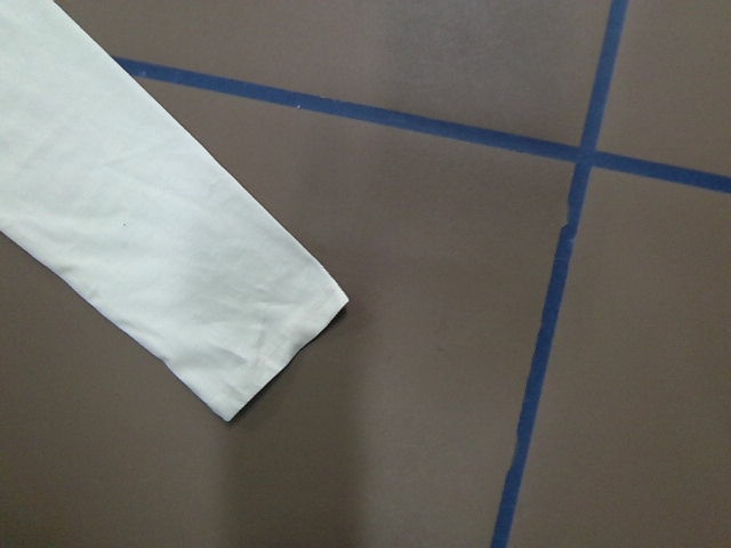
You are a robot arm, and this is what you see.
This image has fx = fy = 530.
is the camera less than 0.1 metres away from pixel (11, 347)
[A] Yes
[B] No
[B]
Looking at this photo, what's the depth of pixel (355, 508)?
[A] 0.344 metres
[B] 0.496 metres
[A]
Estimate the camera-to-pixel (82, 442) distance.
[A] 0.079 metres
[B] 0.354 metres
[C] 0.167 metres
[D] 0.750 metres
[B]
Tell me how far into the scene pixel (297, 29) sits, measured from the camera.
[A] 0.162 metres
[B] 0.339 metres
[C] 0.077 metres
[B]
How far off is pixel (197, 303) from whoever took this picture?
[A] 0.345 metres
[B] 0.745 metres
[A]
